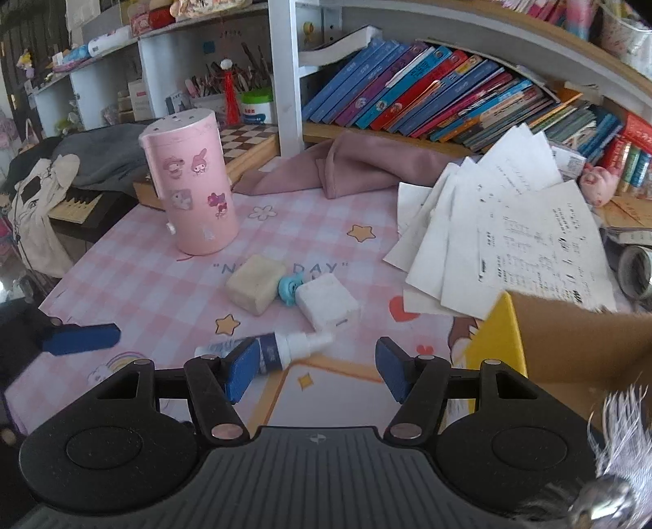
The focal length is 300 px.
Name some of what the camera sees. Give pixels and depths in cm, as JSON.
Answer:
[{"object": "beige block", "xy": [255, 283], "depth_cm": 29.0}, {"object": "bottle", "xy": [269, 350], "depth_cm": 23.5}, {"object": "pink cloth", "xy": [346, 167], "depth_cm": 45.2}, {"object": "tall pink canister", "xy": [190, 187], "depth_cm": 29.4}, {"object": "chessboard box", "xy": [245, 147], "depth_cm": 48.6}]

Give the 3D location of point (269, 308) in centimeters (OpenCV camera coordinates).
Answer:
(-4.8, 3.8, 30.3)

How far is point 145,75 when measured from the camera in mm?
561

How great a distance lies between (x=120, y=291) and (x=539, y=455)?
1.321ft

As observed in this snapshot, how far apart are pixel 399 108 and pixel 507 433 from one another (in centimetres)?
57.1

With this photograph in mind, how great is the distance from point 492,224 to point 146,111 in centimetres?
86.6

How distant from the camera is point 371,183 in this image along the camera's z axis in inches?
17.37

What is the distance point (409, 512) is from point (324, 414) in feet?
0.676

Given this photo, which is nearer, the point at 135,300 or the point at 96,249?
the point at 135,300

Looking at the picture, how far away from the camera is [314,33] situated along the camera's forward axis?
527 mm

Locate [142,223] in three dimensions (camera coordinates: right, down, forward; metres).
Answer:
(-0.272, -0.074, 0.417)

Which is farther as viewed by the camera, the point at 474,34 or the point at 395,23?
the point at 395,23

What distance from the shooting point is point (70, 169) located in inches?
20.24

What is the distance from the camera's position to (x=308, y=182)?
1.504 feet

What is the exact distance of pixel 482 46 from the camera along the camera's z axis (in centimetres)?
43.8

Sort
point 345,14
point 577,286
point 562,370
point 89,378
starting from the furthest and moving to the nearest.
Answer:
point 345,14 → point 577,286 → point 89,378 → point 562,370

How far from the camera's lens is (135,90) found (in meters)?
0.637

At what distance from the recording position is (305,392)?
0.789 ft
